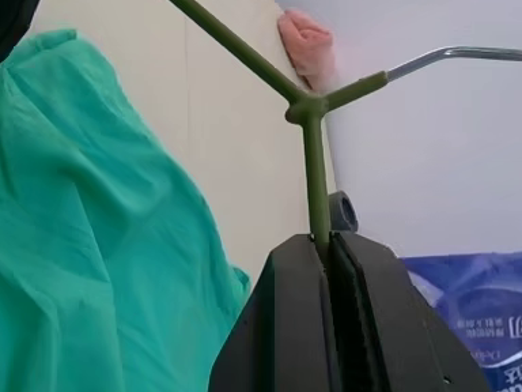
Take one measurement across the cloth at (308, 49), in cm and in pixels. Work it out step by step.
True size: about 6.9 cm
Opposite edges: (289, 59), (332, 38)
Size in pixels = sqrt((332 - 289)^2 + (59 - 38)^2) = 48 px
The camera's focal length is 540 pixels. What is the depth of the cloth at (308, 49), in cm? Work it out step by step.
Distance = focal length * true size / size in pixels = 540 * 6.9 / 48 = 77.6 cm
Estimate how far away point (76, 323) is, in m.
0.242
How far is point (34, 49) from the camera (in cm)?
30.3
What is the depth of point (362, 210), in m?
0.759
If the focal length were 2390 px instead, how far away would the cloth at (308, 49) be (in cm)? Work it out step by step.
Distance = focal length * true size / size in pixels = 2390 * 6.9 / 48 = 343.6 cm
